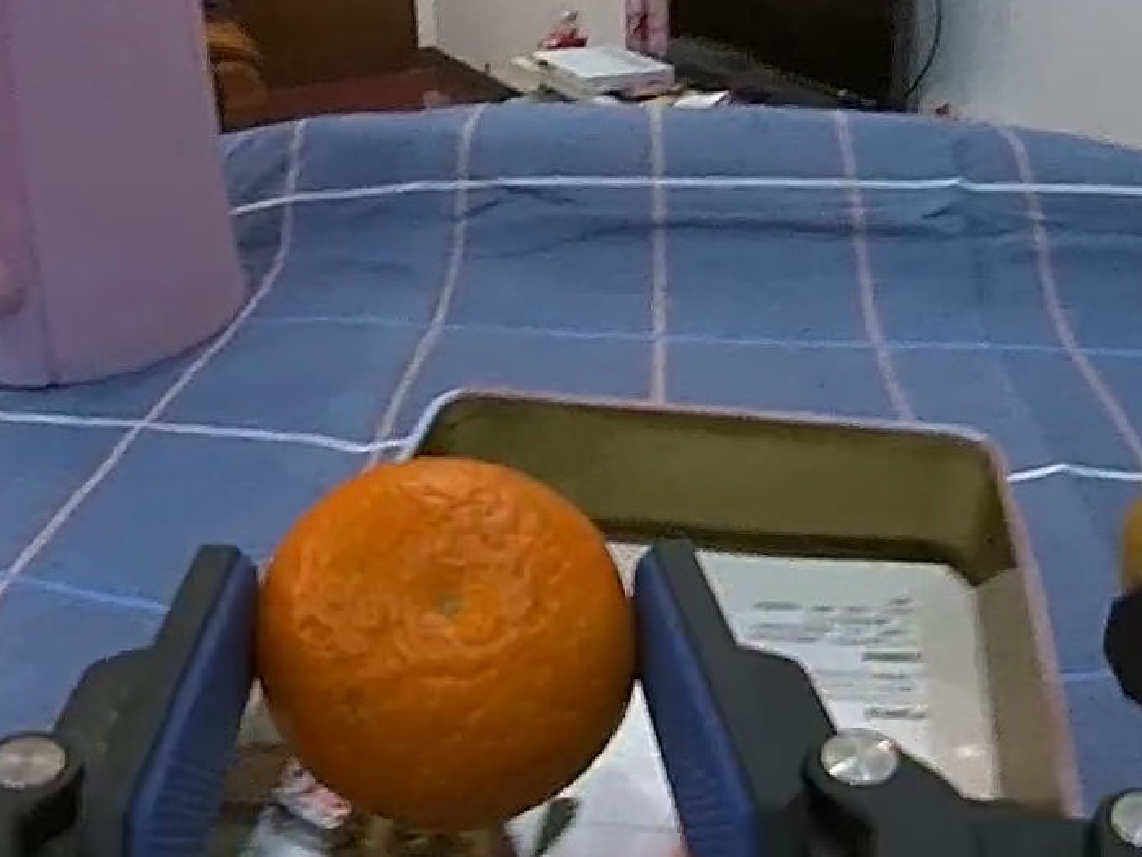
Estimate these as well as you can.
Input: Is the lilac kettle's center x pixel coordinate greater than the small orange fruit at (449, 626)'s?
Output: No.
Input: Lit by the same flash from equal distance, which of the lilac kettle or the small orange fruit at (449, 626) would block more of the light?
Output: The lilac kettle.
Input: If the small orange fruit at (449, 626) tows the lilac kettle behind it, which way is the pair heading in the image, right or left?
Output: Right.
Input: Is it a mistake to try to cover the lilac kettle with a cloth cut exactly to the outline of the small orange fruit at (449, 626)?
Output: Yes.
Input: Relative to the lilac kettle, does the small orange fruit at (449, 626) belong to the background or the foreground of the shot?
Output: The foreground.
